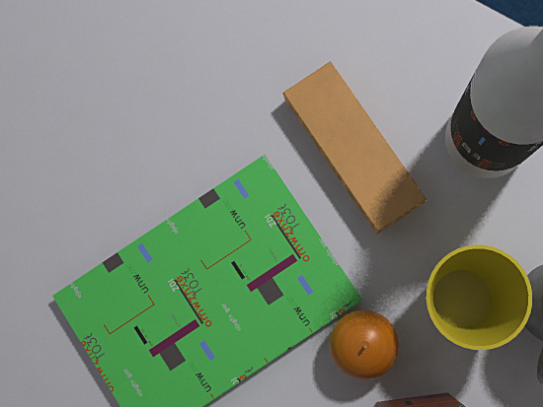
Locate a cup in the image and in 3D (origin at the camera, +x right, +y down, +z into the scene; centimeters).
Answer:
(479, 297), at (18.5, 8.4, 70.8)

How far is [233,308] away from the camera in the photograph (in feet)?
2.35

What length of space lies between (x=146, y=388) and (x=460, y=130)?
35.4 cm

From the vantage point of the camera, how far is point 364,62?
29.55 inches

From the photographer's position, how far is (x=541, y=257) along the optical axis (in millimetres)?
712

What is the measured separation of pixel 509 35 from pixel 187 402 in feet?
1.35

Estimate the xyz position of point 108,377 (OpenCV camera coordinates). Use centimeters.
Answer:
(-14.6, 15.7, 71.9)

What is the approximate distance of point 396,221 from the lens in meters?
0.72

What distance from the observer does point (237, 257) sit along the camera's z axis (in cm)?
72.3

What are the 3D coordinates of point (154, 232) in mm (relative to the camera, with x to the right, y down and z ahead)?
(-107, 26, 733)

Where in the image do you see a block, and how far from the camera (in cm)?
(353, 148), 71.1 cm

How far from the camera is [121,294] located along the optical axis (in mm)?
728

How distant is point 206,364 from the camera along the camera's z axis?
0.71m

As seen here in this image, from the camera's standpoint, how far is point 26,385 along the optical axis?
0.74 m

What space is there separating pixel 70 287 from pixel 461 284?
13.92 inches

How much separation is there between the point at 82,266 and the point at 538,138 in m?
0.42
